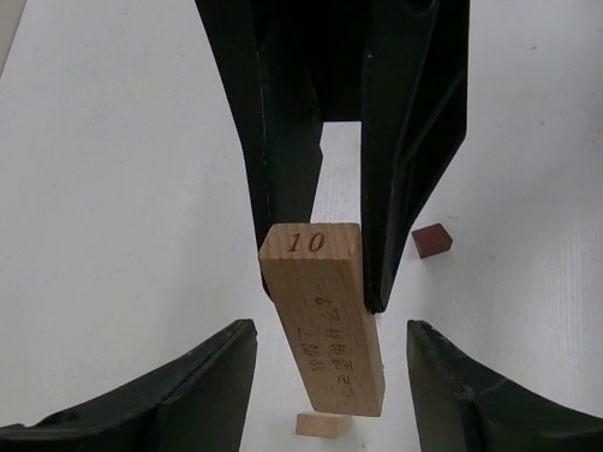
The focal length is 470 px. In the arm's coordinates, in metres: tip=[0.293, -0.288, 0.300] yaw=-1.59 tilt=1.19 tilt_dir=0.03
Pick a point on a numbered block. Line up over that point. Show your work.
Numbered block: at (311, 266)
Spot straight below the gripper: (327, 330)
Gap right in the picture ≈ 0.002 m
Gap up in the picture ≈ 0.010 m
Picture right, in the arm's axes = (cos(yaw), sin(yaw)) = (cos(-1.59), sin(-1.59)) = (-0.019, -1.000)
Picture up, in the arm's axes = (-sin(yaw), cos(yaw)) = (1.000, -0.019)
Move = gap right · picture right + gap up · picture up = 0.002 · (-0.019, -1.000) + 0.010 · (1.000, -0.019) = (0.010, -0.002) m
Goal = tip + move = (0.293, -0.288) + (0.010, -0.002) = (0.303, -0.290) m
Distance to move = √(0.010² + (-0.002)²) = 0.010 m
Lined up before the move (within 0.02 m)? 0.010 < 0.02, so yes
